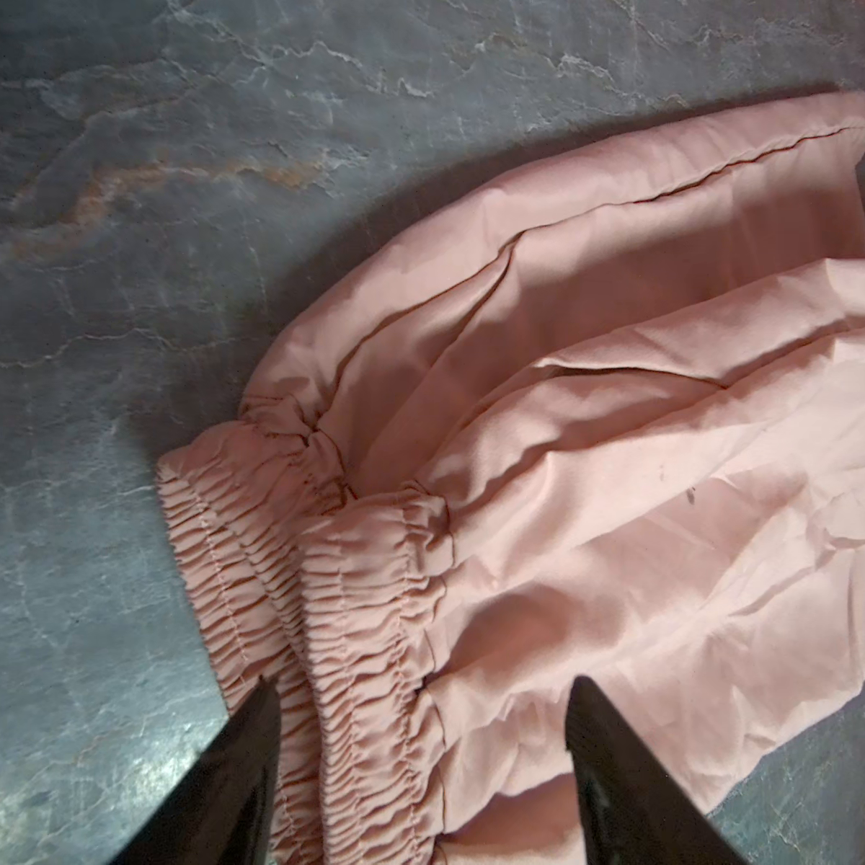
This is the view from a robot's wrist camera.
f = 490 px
fingertips → the pink shorts at 636,449 (cm):
10.9
